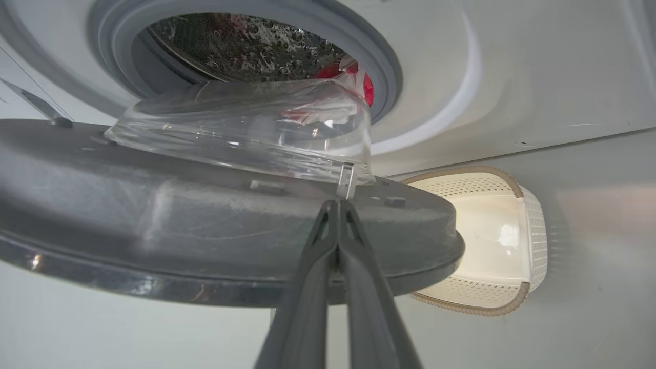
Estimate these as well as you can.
- the spot at pixel column 118, row 75 camera depth: 27.0 centimetres
